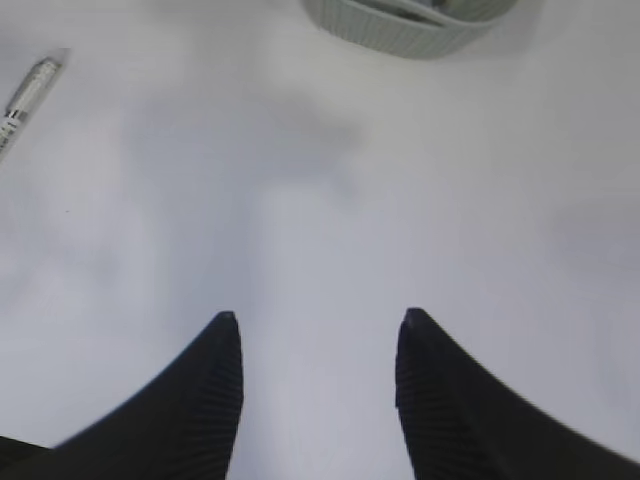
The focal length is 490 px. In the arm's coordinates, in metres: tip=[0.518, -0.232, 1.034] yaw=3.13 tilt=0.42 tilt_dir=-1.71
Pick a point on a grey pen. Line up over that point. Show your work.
Grey pen: at (36, 84)
Where the gripper would land: (292, 251)
Gap right in the image ~ -0.182 m
Gap up in the image ~ 0.121 m
Image right, in the arm's axes = (cos(yaw), sin(yaw)) = (cos(3.13), sin(3.13)) = (-1.000, 0.012)
Image up, in the arm's axes = (-sin(yaw), cos(yaw)) = (-0.012, -1.000)
Move = gap right * image right + gap up * image up = -0.182 * (-1.000, 0.012) + 0.121 * (-0.012, -1.000) = (0.181, -0.123) m
New position = tip + move = (0.518, -0.232) + (0.181, -0.123) = (0.699, -0.355) m
Distance to move = sqrt(0.181**2 + (-0.123)**2) = 0.219 m
Lined up before the move (within 0.02 m)? 0.219 >= 0.02, so no
